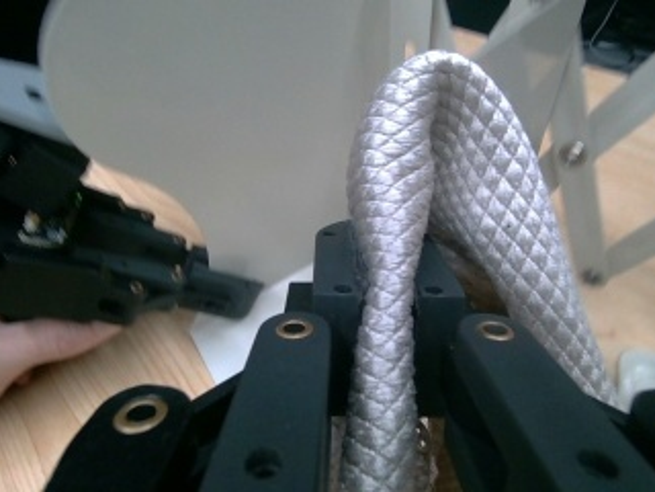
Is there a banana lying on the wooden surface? No
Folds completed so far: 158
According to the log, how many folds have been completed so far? 158 folds
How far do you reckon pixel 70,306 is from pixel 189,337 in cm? 6.8 centimetres
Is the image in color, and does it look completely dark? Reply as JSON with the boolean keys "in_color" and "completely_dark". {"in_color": true, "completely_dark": false}
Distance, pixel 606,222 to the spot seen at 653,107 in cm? 15.1 centimetres
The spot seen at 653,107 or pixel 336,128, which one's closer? The spot seen at 653,107
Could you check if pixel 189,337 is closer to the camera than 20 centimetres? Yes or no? No
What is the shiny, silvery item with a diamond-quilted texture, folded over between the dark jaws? A piece of quilted fabric
